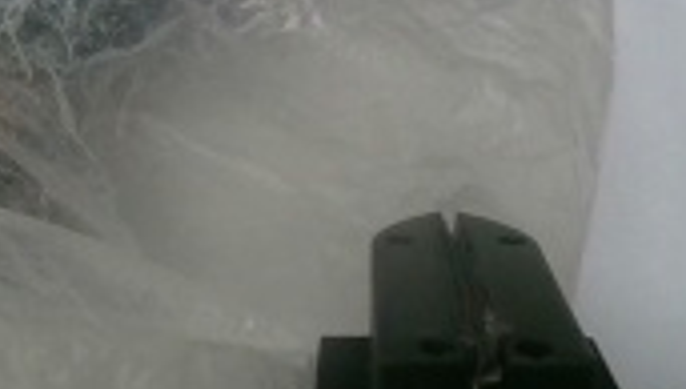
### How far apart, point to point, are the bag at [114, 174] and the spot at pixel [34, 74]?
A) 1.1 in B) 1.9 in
A) 1.1 in

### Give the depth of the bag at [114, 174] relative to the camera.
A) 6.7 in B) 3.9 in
A) 6.7 in

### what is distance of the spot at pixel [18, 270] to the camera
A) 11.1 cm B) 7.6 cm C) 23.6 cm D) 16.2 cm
D) 16.2 cm

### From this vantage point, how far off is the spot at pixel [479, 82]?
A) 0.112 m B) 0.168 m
B) 0.168 m

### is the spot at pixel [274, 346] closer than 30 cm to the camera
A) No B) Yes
B) Yes

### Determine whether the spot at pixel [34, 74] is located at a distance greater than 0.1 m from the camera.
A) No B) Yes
B) Yes

